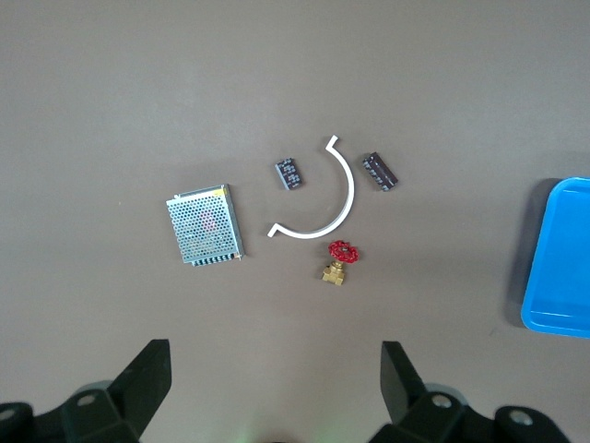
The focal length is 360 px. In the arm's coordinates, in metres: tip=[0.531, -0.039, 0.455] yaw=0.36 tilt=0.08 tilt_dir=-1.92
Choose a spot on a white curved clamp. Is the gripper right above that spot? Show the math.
White curved clamp: pixel (314, 234)
Going straight down, the gripper lands at: (305, 222)
Error right in the image ≈ 0.016 m
Error up in the image ≈ -0.018 m
Image right, in the arm's axes = (cos(yaw), sin(yaw)) = (cos(0.36), sin(0.36)) = (0.936, 0.352)
Image up, in the arm's axes = (-sin(yaw), cos(yaw)) = (-0.352, 0.936)
Move = error right × image right + error up × image up = 0.016 × (0.936, 0.352) + (-0.018) × (-0.352, 0.936) = (0.021, -0.011) m
New position = tip + move = (0.531, -0.039) + (0.021, -0.011) = (0.552, -0.050) m
Distance to move = √(0.021² + (-0.011)²) = 0.024 m
Lined up (within 0.02 m)? 0.024 ≥ 0.02, so no
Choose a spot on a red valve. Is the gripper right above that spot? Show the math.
Red valve: pixel (341, 249)
Going straight down, the gripper lands at: (305, 222)
Error right in the image ≈ 0.060 m
Error up in the image ≈ -0.042 m
Image right, in the arm's axes = (cos(yaw), sin(yaw)) = (cos(0.36), sin(0.36)) = (0.936, 0.352)
Image up, in the arm's axes = (-sin(yaw), cos(yaw)) = (-0.352, 0.936)
Move = error right × image right + error up × image up = 0.060 × (0.936, 0.352) + (-0.042) × (-0.352, 0.936) = (0.071, -0.018) m
New position = tip + move = (0.531, -0.039) + (0.071, -0.018) = (0.602, -0.057) m
Distance to move = √(0.071² + (-0.018)²) = 0.073 m
Lined up (within 0.02 m)? 0.073 ≥ 0.02, so no
